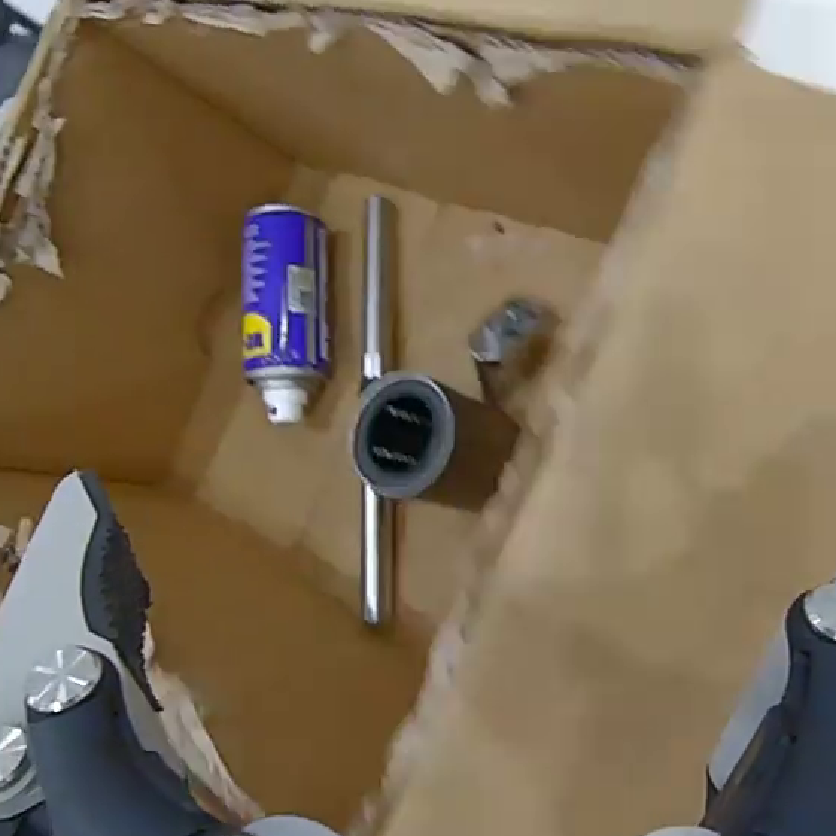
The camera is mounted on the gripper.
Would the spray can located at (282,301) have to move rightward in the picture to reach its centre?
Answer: yes
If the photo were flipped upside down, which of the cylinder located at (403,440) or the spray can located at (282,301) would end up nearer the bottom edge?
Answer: the spray can
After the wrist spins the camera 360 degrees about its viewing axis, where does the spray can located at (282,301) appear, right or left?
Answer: left
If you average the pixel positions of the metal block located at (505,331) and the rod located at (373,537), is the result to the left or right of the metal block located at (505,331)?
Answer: left
